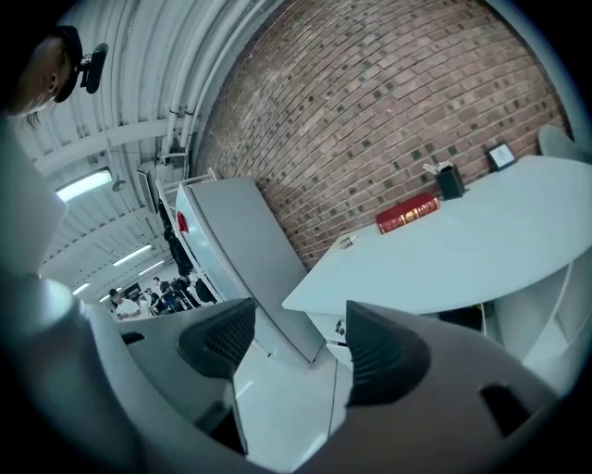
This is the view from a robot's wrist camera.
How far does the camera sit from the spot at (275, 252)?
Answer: 97.7 centimeters
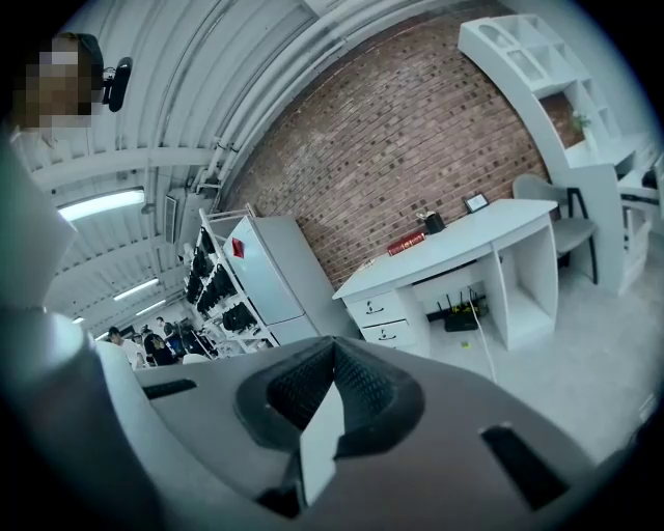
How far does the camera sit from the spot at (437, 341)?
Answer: 97.3 centimeters
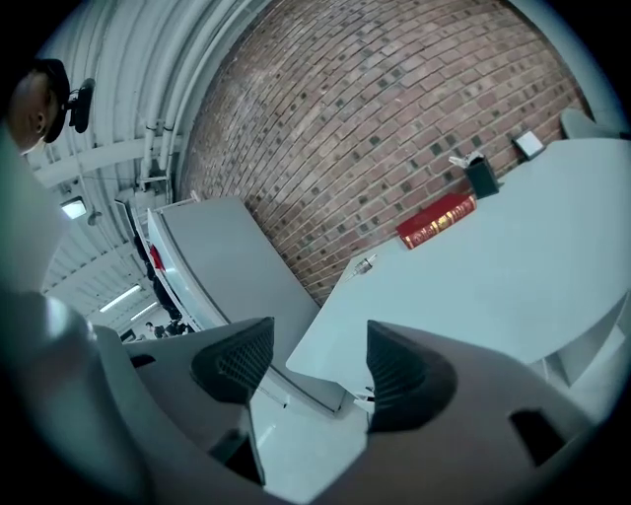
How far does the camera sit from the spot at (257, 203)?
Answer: 93.1 centimeters
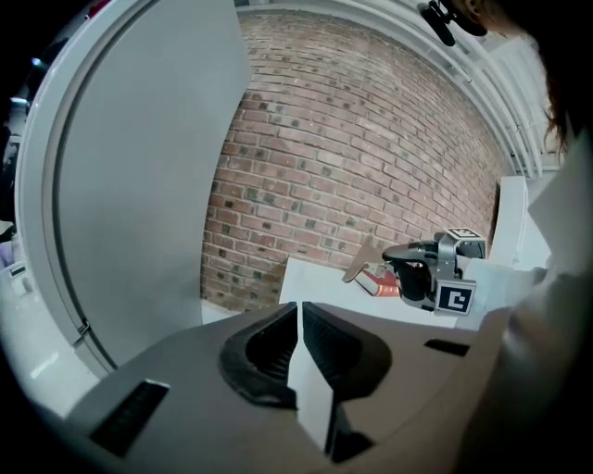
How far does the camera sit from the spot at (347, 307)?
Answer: 34.3 centimeters
